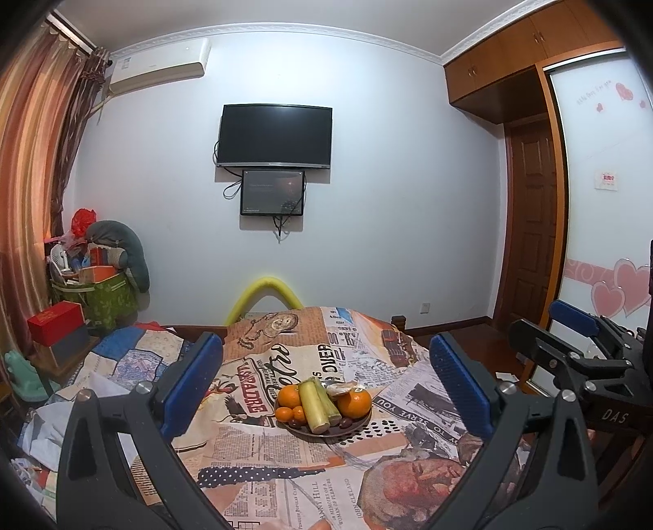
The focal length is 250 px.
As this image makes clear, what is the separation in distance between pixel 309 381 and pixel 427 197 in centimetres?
173.6

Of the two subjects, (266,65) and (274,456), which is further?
(266,65)

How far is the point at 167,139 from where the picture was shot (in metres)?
1.317

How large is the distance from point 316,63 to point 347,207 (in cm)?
114.0

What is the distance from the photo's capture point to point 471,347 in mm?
1767

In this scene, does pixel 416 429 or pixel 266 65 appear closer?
pixel 416 429

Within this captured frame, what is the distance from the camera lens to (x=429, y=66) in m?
1.577

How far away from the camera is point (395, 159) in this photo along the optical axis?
1.681 metres

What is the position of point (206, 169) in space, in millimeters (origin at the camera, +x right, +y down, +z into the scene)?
(-795, -611, 1429)

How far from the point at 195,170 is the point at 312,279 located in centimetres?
109.8

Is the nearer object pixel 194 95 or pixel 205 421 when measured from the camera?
pixel 205 421

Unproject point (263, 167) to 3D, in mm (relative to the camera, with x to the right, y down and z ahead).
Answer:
(-400, -598, 1462)

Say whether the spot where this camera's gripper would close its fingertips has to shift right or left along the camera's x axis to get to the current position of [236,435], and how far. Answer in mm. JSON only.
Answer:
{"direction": "left", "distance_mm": 159}

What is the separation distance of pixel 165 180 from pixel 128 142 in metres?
0.493

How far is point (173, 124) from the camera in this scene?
1303mm

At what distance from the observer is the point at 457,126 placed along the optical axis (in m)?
1.737

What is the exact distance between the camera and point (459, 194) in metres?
1.847

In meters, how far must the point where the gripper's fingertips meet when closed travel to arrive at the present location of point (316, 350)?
0.610

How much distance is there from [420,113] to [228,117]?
143.4 cm

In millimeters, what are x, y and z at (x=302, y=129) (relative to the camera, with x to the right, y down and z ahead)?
(-160, -861, 1445)

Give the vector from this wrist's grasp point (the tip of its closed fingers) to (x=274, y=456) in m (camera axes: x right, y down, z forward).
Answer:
(-0.086, 0.278, 0.181)

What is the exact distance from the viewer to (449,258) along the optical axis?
1.936m

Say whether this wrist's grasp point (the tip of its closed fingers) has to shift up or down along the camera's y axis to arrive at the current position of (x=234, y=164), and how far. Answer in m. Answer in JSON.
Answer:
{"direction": "up", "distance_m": 0.649}

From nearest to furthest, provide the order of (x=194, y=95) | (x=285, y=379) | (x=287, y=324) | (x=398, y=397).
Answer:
1. (x=398, y=397)
2. (x=285, y=379)
3. (x=287, y=324)
4. (x=194, y=95)

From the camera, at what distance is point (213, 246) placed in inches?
60.22

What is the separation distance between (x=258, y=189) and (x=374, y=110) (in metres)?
1.027

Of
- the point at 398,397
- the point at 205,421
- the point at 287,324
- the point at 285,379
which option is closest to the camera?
the point at 205,421
